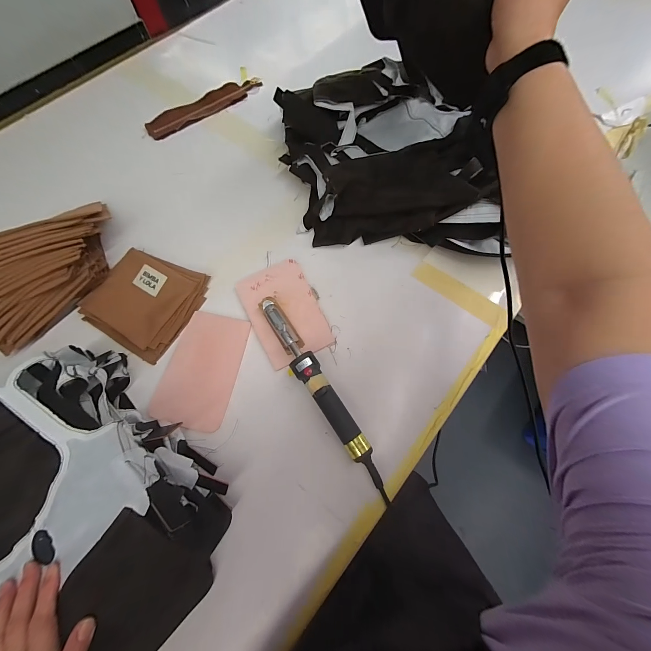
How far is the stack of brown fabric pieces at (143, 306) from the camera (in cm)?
48.4
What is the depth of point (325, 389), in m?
0.383
